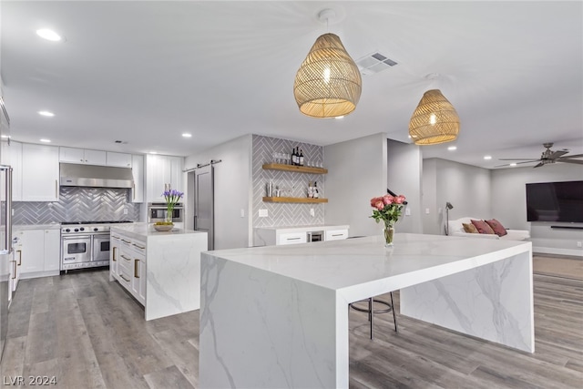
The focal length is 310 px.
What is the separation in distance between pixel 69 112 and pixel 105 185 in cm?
270

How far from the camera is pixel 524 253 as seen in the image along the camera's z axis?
2.61 metres

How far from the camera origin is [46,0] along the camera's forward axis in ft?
5.51

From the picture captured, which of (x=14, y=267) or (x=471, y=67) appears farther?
(x=14, y=267)

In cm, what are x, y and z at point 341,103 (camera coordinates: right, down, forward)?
(31, -57, 197)

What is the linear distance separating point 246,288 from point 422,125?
179 centimetres

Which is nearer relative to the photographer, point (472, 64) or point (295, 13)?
point (295, 13)

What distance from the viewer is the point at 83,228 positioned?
18.3ft

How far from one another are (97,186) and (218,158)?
7.93 feet

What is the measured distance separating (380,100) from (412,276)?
2338 mm

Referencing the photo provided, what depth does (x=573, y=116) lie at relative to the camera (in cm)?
391

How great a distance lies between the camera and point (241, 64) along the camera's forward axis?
244 cm

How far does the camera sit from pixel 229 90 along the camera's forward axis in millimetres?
2984

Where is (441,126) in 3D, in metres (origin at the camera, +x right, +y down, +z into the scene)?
(1.11, -0.51, 2.32)

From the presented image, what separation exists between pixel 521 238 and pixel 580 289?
3.18 meters

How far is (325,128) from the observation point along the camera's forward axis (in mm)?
4453

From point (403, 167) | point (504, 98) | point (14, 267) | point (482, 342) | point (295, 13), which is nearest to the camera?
point (295, 13)

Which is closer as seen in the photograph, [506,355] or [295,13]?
[295,13]

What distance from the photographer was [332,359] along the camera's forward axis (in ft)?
3.48

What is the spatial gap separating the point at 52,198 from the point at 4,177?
392 cm

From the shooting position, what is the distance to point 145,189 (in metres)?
6.44

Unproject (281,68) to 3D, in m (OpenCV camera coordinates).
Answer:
(-0.08, -1.01, 2.52)

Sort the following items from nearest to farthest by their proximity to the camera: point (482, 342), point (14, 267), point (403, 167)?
point (482, 342), point (14, 267), point (403, 167)
